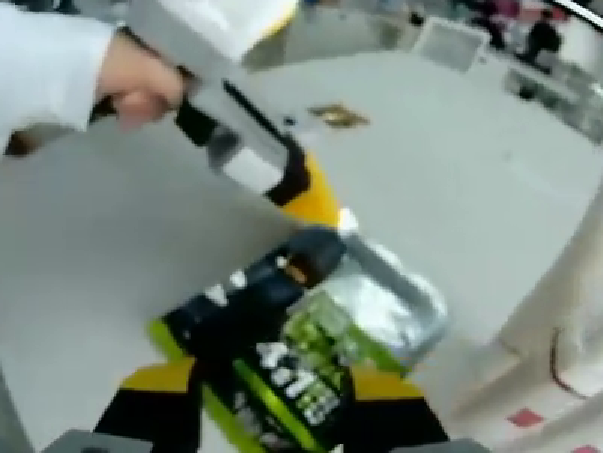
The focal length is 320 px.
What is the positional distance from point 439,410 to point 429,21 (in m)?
1.708

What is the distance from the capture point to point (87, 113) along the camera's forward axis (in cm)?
13.4

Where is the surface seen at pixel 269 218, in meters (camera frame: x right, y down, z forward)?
(-0.024, -0.006, 0.246)

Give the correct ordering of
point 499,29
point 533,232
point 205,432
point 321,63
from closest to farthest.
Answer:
point 205,432, point 533,232, point 321,63, point 499,29

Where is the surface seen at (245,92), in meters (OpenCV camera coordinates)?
(-0.035, -0.087, 0.191)

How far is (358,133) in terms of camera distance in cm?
37.7

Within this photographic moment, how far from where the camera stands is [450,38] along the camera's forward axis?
4.482 feet

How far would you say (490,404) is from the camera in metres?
0.113

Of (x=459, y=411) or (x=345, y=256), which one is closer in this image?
(x=459, y=411)

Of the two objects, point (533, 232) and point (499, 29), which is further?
point (499, 29)

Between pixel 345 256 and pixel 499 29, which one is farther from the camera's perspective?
pixel 499 29

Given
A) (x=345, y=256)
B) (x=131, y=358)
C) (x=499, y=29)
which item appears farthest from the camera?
(x=499, y=29)

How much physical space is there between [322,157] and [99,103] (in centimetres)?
22.6

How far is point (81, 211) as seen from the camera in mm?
227

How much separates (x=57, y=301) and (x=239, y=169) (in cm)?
15.3

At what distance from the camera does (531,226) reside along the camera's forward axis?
0.282 metres

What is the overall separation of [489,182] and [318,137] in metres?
0.214

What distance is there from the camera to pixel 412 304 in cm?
19.0

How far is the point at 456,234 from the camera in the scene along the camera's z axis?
0.258 metres

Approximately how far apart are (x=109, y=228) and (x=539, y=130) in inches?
31.94

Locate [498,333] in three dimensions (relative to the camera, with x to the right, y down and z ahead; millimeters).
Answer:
(117, 63, 155)

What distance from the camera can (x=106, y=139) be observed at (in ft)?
1.044

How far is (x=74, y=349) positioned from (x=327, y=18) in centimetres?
284.6
